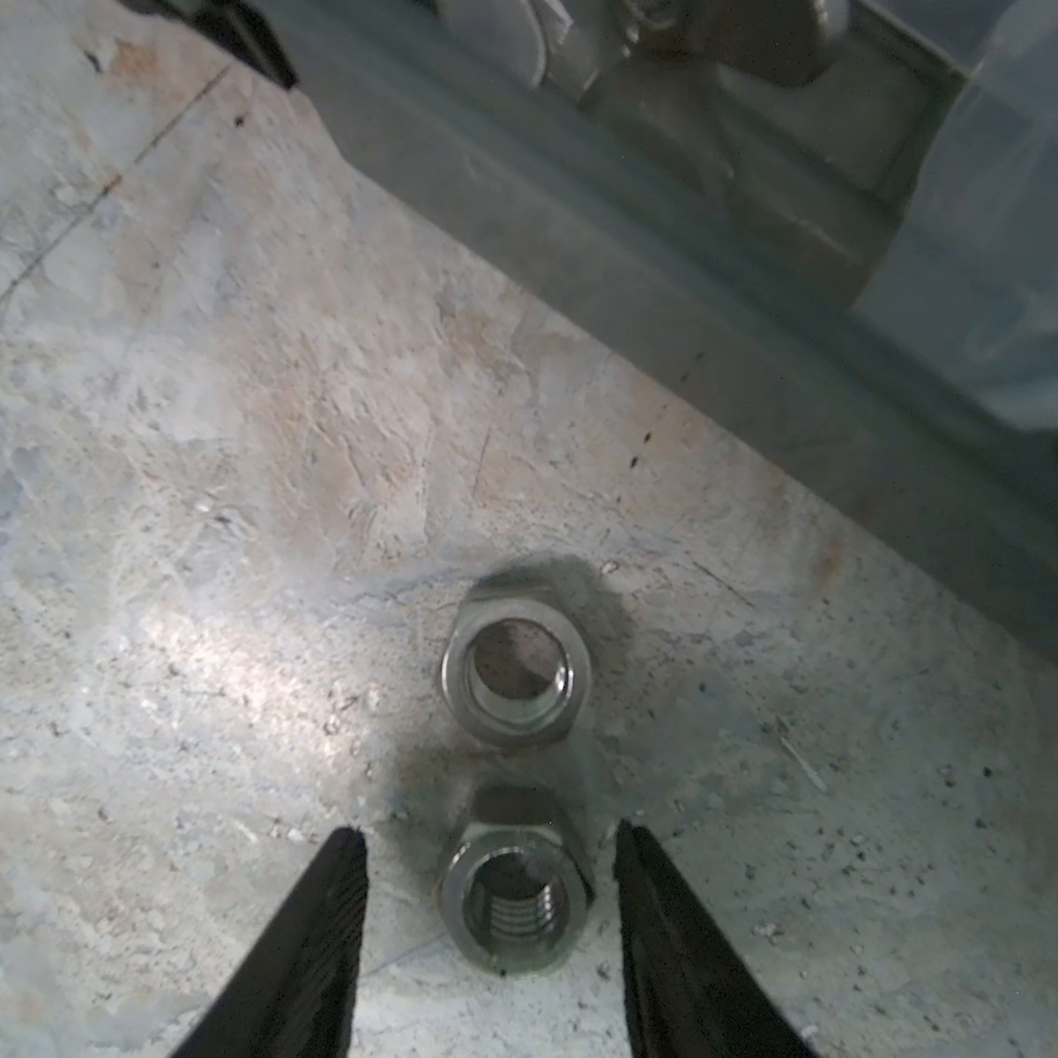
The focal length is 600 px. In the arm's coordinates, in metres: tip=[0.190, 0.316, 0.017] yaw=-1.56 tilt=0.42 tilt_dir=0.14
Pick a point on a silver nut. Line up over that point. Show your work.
Silver nut: at (517, 890)
Going straight down, the gripper lands at: (477, 860)
Error right in the picture ≈ 0.007 m
Error up in the picture ≈ -0.009 m
Picture right, in the arm's axes = (cos(yaw), sin(yaw)) = (cos(-1.56), sin(-1.56)) = (0.011, -1.000)
Picture up, in the arm's axes = (-sin(yaw), cos(yaw)) = (1.000, 0.011)
Move = error right × picture right + error up × picture up = 0.007 × (0.011, -1.000) + (-0.009) × (1.000, 0.011) = (-0.009, -0.007) m
Goal = tip + move = (0.190, 0.316) + (-0.009, -0.007) = (0.181, 0.309) m
Distance to move = √((-0.009)² + (-0.007)²) = 0.011 m
Already lined up (within 0.02 m)? 0.011 < 0.02, so yes
